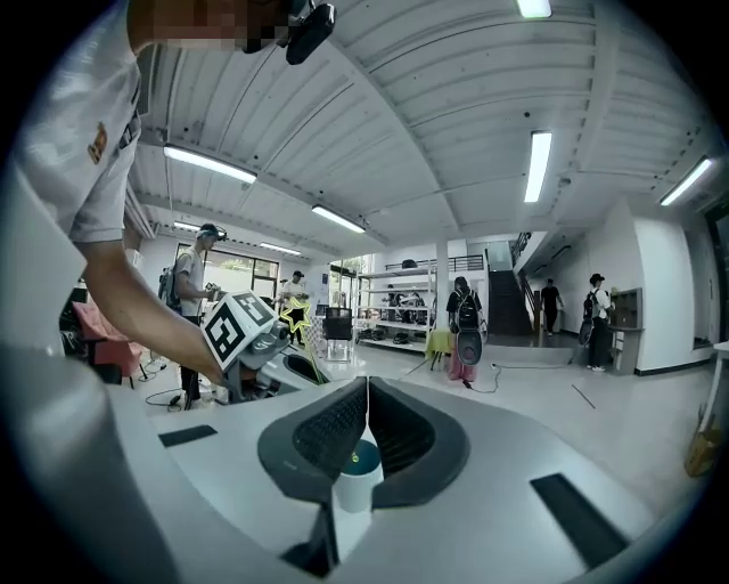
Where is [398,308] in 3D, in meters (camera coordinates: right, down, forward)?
(0.659, 0.352, 3.656)

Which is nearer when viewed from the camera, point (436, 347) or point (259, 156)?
point (259, 156)

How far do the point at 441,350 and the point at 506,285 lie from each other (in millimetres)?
5583

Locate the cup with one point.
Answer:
[359,465]

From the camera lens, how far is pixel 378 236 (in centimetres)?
428.3

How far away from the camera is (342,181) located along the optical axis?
238.1 cm

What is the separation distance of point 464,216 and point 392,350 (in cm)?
325.5

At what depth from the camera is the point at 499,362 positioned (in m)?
2.711

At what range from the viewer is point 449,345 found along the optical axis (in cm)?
244.6

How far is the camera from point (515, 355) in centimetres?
262.1

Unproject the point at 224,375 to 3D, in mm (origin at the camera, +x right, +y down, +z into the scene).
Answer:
(-187, 110, 175)

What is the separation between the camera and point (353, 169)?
211.1 cm

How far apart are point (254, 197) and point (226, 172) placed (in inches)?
47.76

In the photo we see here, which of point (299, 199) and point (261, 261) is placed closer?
point (299, 199)

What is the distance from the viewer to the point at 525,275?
16.749 ft

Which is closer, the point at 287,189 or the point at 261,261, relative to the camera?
the point at 287,189

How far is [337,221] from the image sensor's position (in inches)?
114.70

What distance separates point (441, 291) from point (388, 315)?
1369 millimetres
